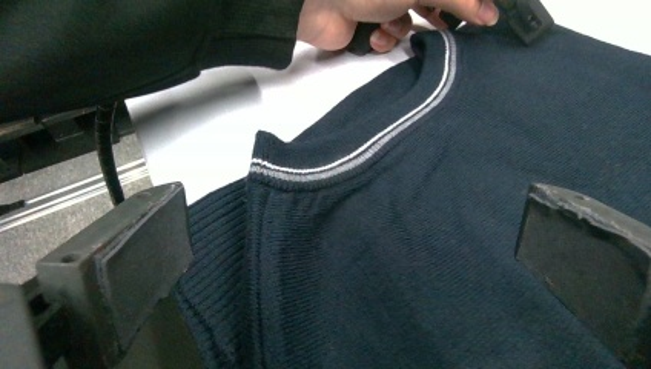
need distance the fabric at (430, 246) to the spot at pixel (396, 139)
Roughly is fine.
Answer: about 65 mm
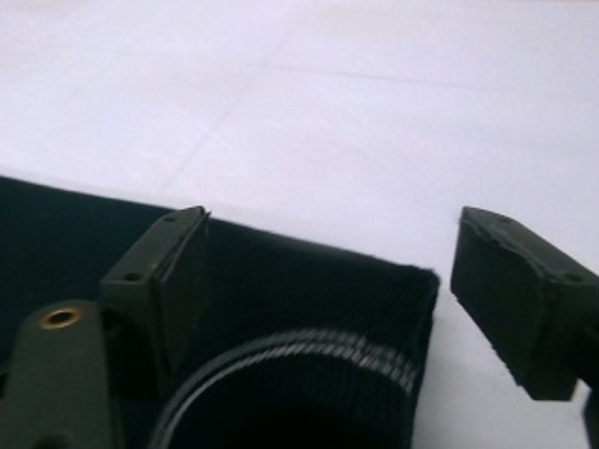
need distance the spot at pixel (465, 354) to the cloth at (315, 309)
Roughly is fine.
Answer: about 57 mm
